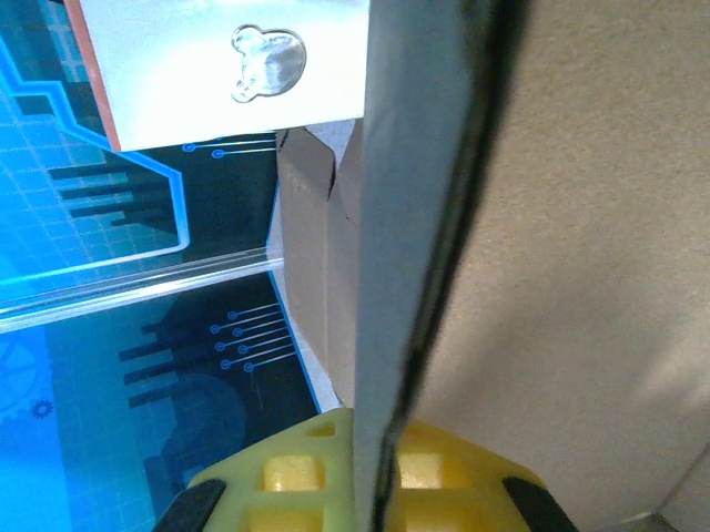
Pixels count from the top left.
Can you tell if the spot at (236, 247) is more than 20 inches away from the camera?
Yes

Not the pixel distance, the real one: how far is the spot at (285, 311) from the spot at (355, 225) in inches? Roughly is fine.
Around 20 inches

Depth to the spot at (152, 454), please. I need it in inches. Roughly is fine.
Around 28 inches

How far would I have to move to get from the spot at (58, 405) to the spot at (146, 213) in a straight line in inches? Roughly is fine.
Around 14 inches

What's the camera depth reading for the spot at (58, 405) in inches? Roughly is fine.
Around 28 inches

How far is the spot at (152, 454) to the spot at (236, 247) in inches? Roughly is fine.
Around 16 inches

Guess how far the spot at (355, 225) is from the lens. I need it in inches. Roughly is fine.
Around 16 inches

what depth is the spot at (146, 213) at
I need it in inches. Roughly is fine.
Around 27 inches

